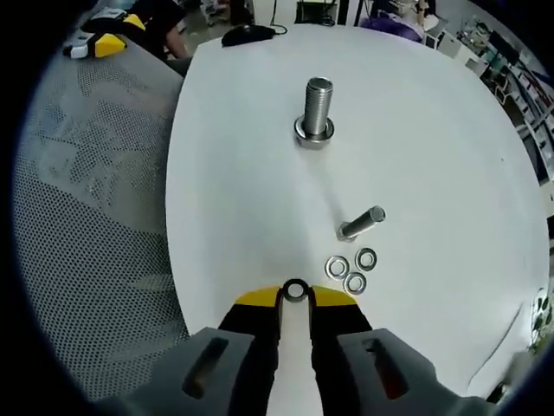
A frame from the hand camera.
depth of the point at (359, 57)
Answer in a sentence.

I'd say 23.0 cm.

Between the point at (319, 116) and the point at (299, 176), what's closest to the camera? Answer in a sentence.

The point at (319, 116) is closest.

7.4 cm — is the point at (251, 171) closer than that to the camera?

no

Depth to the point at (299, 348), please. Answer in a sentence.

It's roughly 12.0 cm from the lens.

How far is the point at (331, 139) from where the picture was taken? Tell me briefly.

Approximately 17.3 cm.

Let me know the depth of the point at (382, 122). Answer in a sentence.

That's 18.0 cm.

